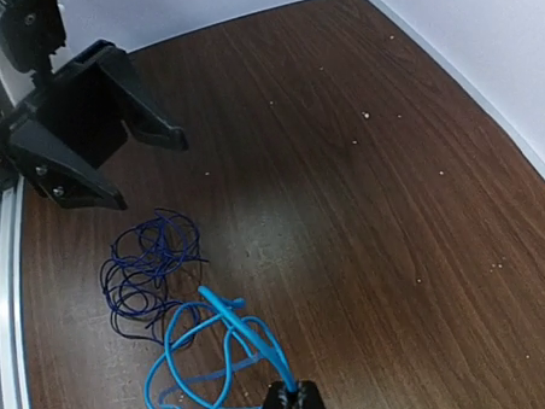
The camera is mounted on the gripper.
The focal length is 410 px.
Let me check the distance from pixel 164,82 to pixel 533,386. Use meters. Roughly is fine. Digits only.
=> 0.68
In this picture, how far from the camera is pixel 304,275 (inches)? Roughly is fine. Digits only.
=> 17
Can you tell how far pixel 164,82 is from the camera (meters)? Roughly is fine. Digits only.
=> 0.66
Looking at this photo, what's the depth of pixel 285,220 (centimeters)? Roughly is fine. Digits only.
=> 48
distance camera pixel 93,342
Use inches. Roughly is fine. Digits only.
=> 16
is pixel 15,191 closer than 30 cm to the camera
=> no
